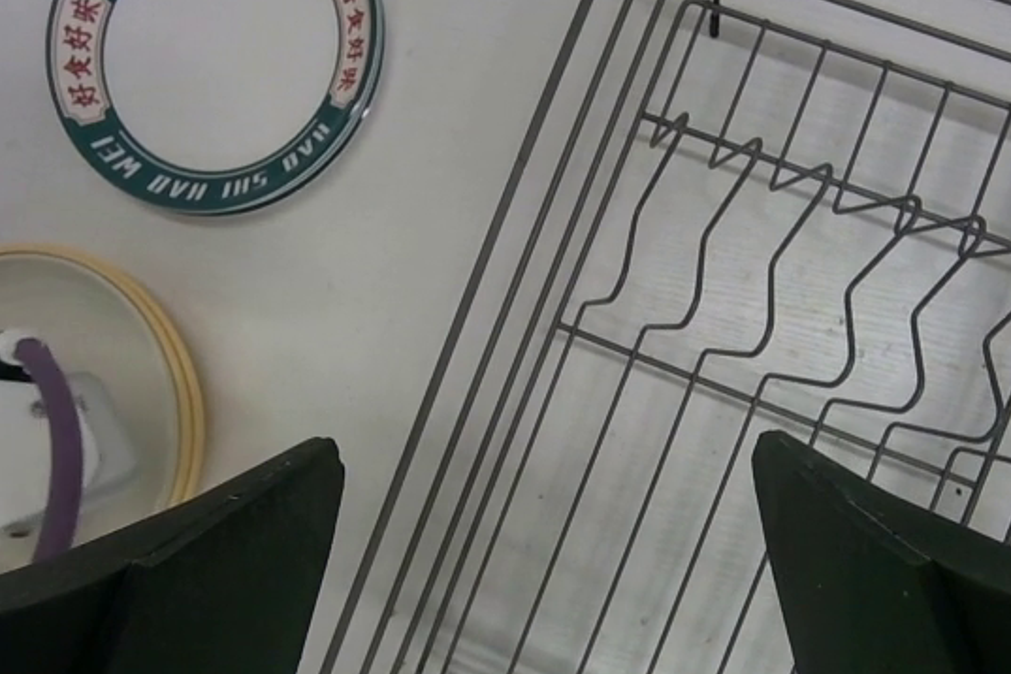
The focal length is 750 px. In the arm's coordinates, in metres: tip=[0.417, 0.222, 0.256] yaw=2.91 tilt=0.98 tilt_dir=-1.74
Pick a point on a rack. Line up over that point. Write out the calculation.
Rack: at (872, 253)
Going straight down, the gripper lands at: (607, 438)
Offset right in the picture: about 0.130 m
Offset up in the picture: about 0.087 m
Picture right, in the arm's axes = (cos(yaw), sin(yaw)) = (cos(2.91), sin(2.91)) = (-0.973, 0.230)
Picture up, in the arm's axes = (-sin(yaw), cos(yaw)) = (-0.230, -0.973)
Move = offset right * picture right + offset up * picture up = 0.130 * (-0.973, 0.230) + 0.087 * (-0.230, -0.973) = (-0.146, -0.055) m
New position = tip + move = (0.417, 0.222) + (-0.146, -0.055) = (0.271, 0.167) m
Distance to move = sqrt((-0.146)^2 + (-0.055)^2) = 0.156 m
Lined up before the move (within 0.02 m)? 0.156 >= 0.02, so no
